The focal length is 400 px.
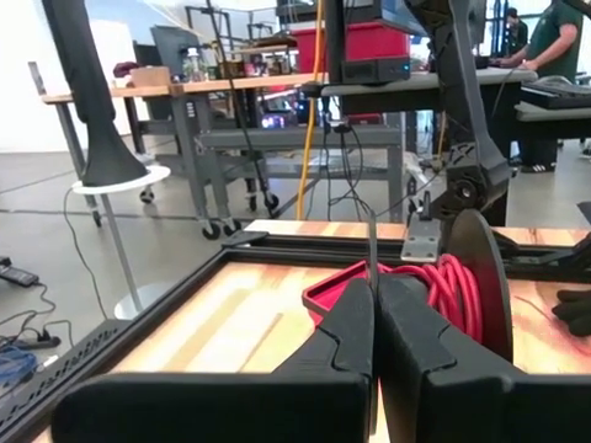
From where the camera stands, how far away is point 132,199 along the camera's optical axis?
3707 mm

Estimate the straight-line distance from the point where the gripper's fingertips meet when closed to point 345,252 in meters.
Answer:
0.504

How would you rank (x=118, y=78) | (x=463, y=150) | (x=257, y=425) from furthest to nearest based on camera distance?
(x=118, y=78), (x=463, y=150), (x=257, y=425)

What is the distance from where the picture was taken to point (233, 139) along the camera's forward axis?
2.425 m

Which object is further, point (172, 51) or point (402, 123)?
point (172, 51)

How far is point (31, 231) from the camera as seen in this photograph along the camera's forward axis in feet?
10.473

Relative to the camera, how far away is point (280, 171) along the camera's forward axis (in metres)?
2.614

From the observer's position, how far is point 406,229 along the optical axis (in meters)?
0.696

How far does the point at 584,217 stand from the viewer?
7.722 feet

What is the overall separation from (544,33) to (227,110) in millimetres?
2404

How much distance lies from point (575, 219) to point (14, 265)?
3533mm

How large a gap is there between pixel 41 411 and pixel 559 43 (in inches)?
135.27

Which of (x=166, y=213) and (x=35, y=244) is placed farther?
(x=166, y=213)

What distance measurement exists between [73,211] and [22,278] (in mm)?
1336

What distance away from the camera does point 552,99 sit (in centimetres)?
79.8

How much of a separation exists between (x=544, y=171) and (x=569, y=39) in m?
1.132

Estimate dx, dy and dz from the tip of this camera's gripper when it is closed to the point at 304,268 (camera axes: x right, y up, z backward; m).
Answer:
(-0.006, -0.052, -0.503)

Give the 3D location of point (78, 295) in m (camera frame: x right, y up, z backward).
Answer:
(-1.121, -0.388, -2.182)

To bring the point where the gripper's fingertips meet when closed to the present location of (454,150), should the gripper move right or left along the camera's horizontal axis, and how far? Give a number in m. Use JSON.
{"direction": "right", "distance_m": 0.180}

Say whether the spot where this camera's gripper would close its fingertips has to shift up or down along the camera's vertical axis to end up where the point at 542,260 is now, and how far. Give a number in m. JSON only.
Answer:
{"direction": "down", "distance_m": 0.032}

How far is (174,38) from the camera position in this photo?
3469 mm

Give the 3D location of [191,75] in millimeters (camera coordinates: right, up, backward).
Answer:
(-609, 864, -2438)

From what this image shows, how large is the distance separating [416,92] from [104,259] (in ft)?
7.621

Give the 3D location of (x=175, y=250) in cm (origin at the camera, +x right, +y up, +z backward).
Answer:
(-74.7, -18.3, -259.6)

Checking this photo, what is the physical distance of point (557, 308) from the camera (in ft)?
1.391

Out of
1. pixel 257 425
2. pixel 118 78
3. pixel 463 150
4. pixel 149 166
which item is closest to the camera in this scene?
pixel 257 425

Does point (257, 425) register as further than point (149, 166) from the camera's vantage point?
No
